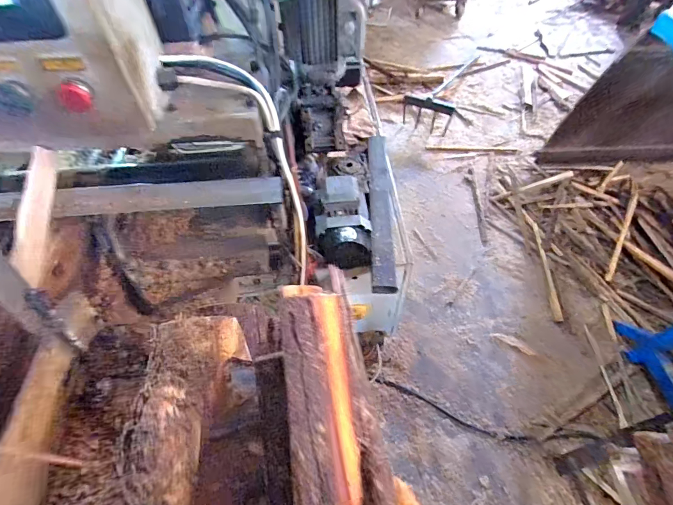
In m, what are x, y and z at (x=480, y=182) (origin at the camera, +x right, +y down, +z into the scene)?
(0.841, -0.409, 2.128)

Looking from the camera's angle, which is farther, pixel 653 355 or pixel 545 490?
pixel 653 355

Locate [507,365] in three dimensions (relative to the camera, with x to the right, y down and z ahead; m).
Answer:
(0.648, 0.428, 1.382)

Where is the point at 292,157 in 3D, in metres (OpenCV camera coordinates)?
(-0.078, -0.168, 0.646)

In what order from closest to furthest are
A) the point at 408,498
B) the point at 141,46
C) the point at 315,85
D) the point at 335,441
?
the point at 335,441 < the point at 408,498 < the point at 141,46 < the point at 315,85

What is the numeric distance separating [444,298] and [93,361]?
1316mm

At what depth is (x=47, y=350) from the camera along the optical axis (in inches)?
16.41

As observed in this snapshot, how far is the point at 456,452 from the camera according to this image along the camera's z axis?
3.942 feet

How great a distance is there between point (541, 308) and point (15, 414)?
1.68 metres

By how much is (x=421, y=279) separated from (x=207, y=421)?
1.35 m

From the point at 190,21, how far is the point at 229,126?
0.18 metres

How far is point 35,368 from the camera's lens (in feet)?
1.32

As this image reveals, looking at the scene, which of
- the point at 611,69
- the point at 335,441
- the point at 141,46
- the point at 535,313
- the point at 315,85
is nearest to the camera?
the point at 335,441

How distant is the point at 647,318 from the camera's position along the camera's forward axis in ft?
4.91

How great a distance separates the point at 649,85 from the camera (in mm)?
1715

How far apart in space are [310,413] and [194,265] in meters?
0.43

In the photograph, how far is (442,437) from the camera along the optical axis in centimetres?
122.9

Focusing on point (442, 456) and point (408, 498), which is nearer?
point (408, 498)

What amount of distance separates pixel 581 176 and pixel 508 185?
0.55 metres

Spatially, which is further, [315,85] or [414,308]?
[414,308]

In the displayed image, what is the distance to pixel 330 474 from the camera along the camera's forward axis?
294 millimetres

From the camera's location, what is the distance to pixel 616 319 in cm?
151.2

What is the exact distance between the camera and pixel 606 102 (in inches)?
75.99
